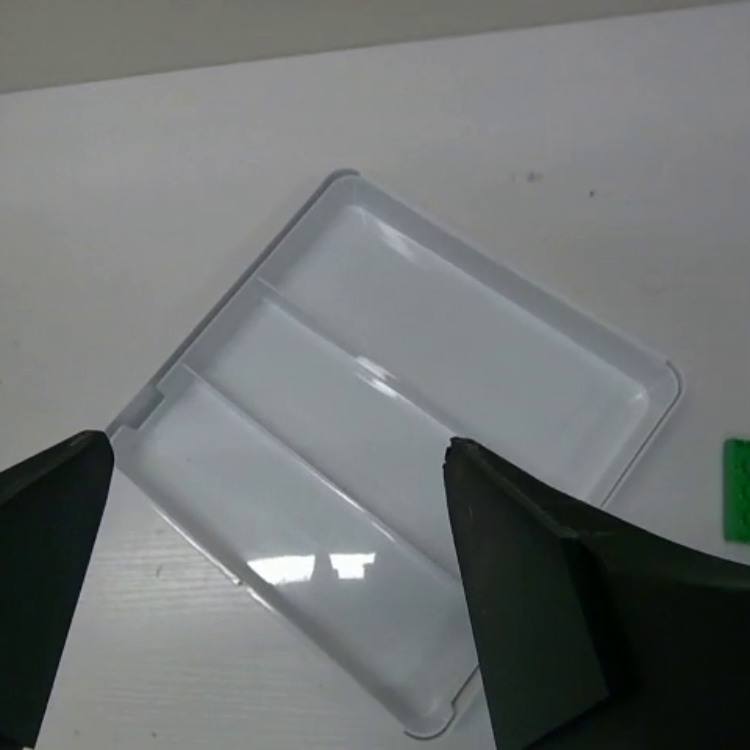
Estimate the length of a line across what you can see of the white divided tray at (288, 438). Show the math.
Actual size ≈ 27.8 cm
Opposite edges: (261, 601), (499, 266)
Size in the image = √((499 - 261)² + (601 - 266)²) = 411 px
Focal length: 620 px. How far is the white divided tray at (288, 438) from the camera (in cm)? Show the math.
Depth = focal length · actual size / size in the image = 620 · 27.8 / 411 = 41.9 cm
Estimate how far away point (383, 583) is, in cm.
38.8
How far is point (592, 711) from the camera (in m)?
0.075
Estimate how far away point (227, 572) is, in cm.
40.4
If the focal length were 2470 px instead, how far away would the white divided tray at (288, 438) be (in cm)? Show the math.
Depth = focal length · actual size / size in the image = 2470 · 27.8 / 411 = 167.1 cm
